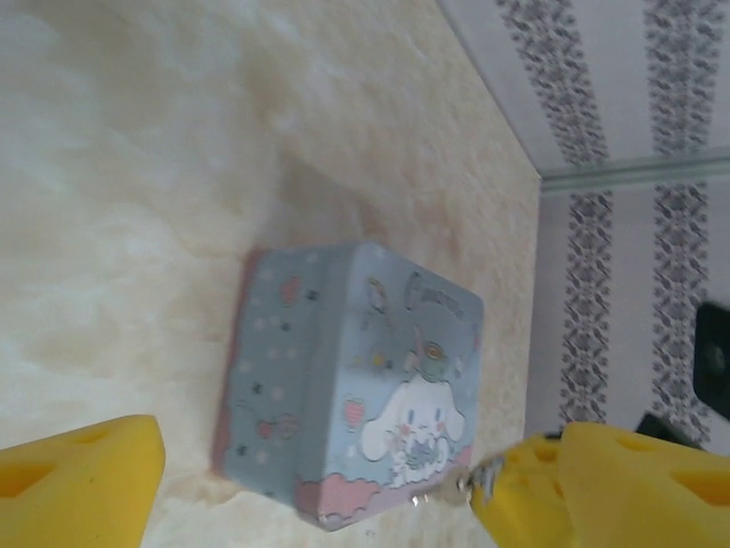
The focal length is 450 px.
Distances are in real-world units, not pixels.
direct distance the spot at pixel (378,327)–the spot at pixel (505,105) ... 22.1 inches
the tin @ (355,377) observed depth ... 7.9 inches
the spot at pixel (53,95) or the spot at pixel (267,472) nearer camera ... The spot at pixel (53,95)
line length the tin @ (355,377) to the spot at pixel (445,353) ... 3.8 inches
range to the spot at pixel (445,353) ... 11.0 inches
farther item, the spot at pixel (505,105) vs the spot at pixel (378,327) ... The spot at pixel (505,105)
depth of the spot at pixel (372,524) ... 13.8 inches
